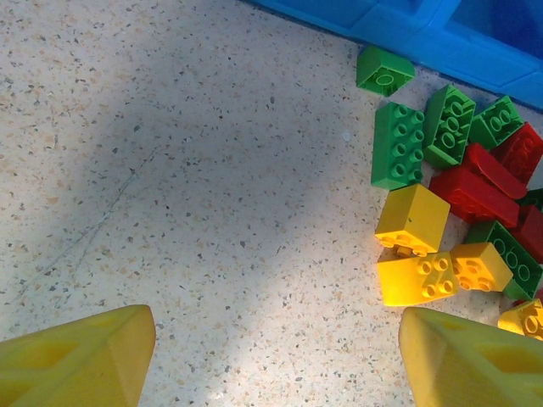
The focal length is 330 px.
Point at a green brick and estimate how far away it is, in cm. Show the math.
Pixel: (383, 71)
Opposite edges: (357, 63), (406, 82)
Apparent span = √((406 - 357)² + (82 - 63)²) = 53 px
Actual span ≈ 4.2 cm
Distance from the camera = focal length · actual span / apparent span = 330 · 4.2 / 53 = 26.2 cm
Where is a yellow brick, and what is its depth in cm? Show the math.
Pixel: (413, 216)
Opposite edges: (405, 247), (421, 186)
Apparent span = √((421 - 405)² + (247 - 186)²) = 63 px
Actual span ≈ 4.4 cm
Distance from the camera = focal length · actual span / apparent span = 330 · 4.4 / 63 = 23.0 cm
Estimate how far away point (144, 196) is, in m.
0.20
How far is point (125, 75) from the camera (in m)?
0.20
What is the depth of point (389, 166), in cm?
23.9
